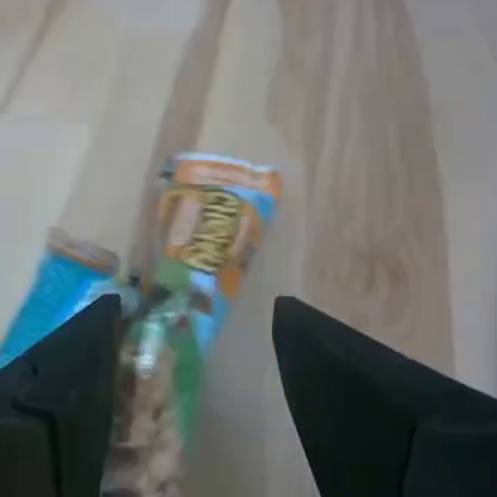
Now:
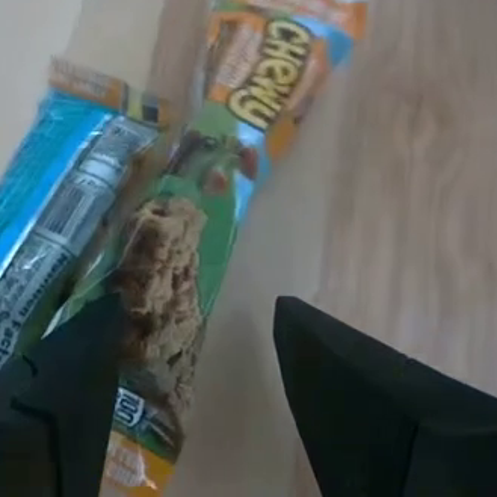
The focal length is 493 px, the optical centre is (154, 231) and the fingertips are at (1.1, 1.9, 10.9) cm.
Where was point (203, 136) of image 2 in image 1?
[164, 285]
